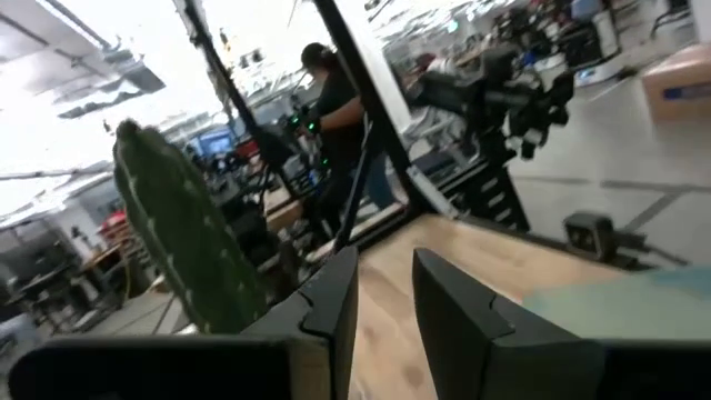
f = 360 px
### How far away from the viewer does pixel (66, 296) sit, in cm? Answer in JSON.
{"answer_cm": 488.9}

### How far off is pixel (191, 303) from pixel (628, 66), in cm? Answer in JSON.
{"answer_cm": 528.3}

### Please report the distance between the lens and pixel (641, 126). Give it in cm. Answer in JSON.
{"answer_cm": 283.4}

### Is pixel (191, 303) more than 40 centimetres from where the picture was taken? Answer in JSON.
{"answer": false}

